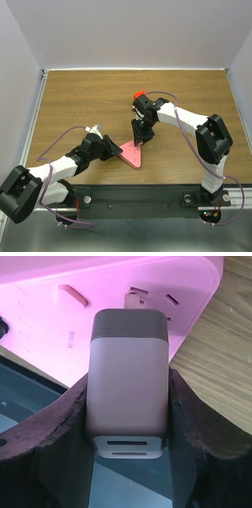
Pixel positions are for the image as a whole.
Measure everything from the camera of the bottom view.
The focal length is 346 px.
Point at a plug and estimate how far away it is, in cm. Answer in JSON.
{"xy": [129, 369], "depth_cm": 11.1}
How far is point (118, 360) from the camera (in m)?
0.112
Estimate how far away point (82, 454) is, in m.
0.111
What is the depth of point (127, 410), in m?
0.106
